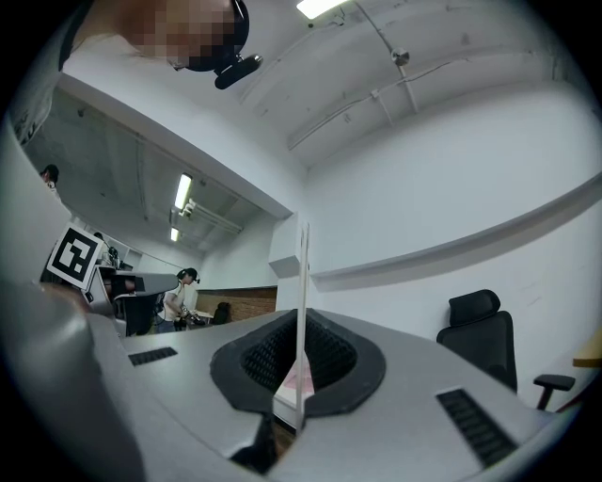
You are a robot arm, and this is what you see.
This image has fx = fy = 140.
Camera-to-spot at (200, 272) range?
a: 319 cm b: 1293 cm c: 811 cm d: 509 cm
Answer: d
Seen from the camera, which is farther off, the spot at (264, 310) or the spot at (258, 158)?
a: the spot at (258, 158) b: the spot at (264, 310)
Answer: b
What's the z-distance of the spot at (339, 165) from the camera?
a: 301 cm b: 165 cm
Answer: b
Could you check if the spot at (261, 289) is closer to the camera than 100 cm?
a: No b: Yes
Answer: a
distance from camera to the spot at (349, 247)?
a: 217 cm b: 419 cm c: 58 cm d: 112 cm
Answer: d
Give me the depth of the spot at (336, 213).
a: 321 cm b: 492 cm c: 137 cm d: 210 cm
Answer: c
